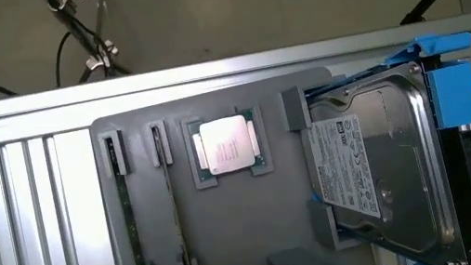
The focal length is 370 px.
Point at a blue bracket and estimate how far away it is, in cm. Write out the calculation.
Location: (451, 94)
Endpoints: (447, 62), (461, 125)
Apparent size = √((461 - 447)² + (125 - 62)²) = 65 px
Actual size ≈ 2.8 cm
Depth = focal length × actual size / apparent size = 370 × 2.8 / 65 = 15.9 cm
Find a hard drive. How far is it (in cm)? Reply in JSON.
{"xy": [379, 168], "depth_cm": 20.1}
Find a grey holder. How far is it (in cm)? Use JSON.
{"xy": [257, 229], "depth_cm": 30.5}
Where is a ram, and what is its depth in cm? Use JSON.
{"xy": [131, 234], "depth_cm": 28.4}
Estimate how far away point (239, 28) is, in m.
1.196
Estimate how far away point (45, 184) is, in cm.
30.5
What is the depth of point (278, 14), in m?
1.204
